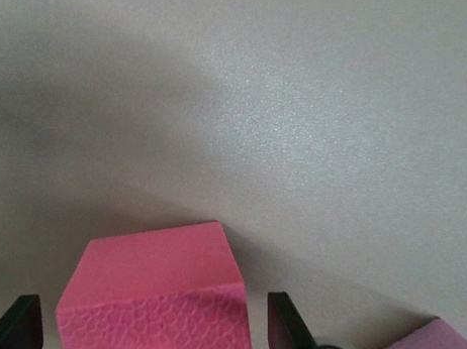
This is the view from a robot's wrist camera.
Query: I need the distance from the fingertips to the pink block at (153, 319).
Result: 1.8 inches
